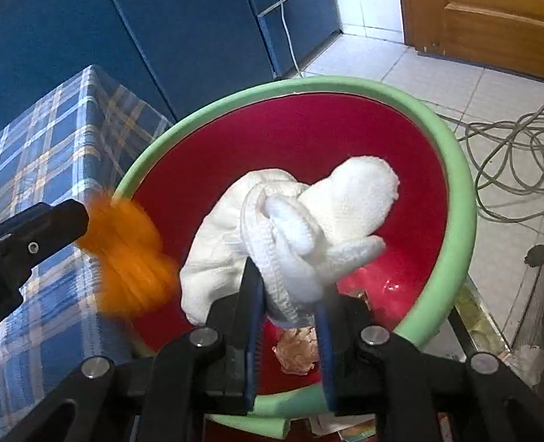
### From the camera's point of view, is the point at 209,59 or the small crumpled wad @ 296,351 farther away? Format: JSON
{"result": "point at 209,59"}

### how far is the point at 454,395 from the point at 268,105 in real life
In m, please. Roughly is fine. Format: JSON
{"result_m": 0.26}

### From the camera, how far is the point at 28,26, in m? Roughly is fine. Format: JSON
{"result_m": 0.52}

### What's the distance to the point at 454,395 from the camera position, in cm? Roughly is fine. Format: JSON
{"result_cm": 7}

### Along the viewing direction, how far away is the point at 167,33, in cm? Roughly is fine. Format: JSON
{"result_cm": 78}

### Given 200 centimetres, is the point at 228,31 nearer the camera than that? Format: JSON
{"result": true}

